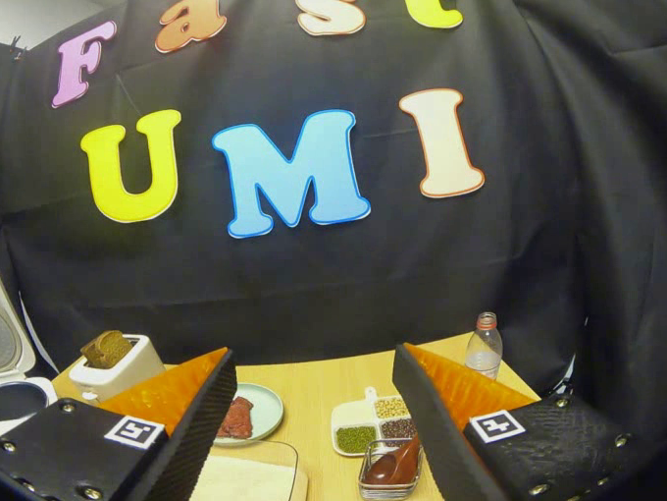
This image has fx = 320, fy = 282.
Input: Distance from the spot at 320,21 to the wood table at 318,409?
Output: 109.4 centimetres
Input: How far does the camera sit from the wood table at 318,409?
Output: 54.6 centimetres
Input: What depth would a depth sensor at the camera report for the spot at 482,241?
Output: 77.0 centimetres
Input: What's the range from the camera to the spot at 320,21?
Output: 67.8 centimetres
